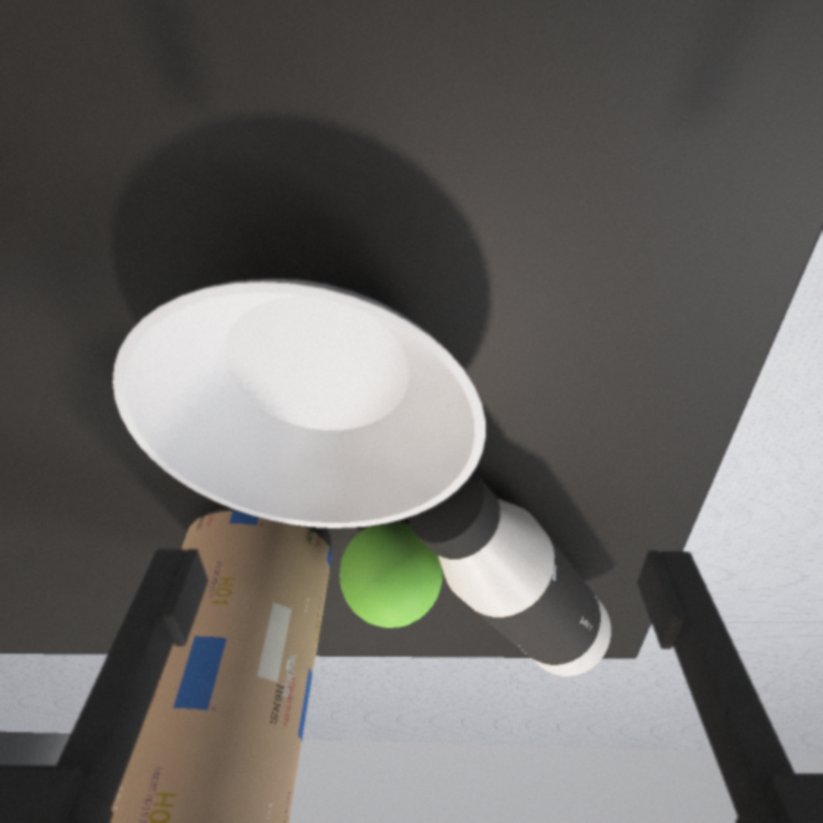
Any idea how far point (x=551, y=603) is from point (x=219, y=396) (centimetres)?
14
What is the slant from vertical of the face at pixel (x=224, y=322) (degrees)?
44
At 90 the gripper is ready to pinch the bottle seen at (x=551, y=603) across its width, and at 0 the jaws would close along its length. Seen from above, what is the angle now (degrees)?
60
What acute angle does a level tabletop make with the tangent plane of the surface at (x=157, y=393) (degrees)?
53
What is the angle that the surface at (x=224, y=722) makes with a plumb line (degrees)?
0
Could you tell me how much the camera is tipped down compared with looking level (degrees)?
42
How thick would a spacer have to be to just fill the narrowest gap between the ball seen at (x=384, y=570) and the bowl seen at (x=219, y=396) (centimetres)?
3
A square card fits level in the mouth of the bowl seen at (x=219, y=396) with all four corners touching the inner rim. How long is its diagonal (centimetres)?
10
